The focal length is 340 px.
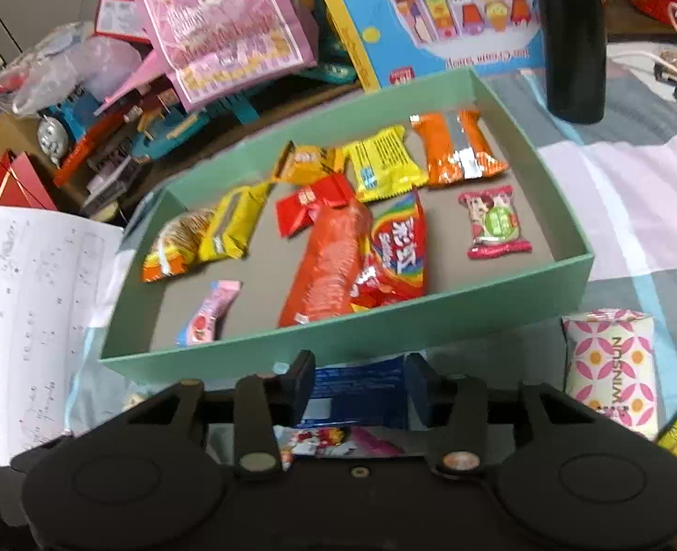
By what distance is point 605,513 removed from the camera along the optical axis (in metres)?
0.032

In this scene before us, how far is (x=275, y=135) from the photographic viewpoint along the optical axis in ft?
1.105

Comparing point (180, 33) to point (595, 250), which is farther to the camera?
point (180, 33)

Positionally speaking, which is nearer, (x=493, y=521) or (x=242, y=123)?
(x=493, y=521)

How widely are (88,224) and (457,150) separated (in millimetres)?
603

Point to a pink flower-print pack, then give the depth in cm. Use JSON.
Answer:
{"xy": [611, 369], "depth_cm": 13.3}

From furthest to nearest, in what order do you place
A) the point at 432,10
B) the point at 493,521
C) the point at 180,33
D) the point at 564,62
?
1. the point at 180,33
2. the point at 432,10
3. the point at 564,62
4. the point at 493,521

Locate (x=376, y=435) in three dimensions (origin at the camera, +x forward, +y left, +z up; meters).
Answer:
(0.184, -0.021, -0.093)

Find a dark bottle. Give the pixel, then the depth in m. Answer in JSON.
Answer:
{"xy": [573, 43], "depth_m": 0.190}

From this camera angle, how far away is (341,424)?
175mm

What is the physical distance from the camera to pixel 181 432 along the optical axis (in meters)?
0.064

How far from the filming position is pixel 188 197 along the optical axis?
0.400 m

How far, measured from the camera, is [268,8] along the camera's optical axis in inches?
12.14

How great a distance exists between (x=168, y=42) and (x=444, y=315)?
18.45 inches

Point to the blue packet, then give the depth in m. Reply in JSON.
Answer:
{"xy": [359, 390], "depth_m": 0.186}

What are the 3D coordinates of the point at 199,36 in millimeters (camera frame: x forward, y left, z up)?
(336, 181, 300)

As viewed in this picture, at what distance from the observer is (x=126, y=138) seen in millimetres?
659

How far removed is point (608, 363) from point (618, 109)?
0.877 feet

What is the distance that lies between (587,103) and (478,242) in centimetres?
19.4

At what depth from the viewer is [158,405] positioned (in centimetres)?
7.6
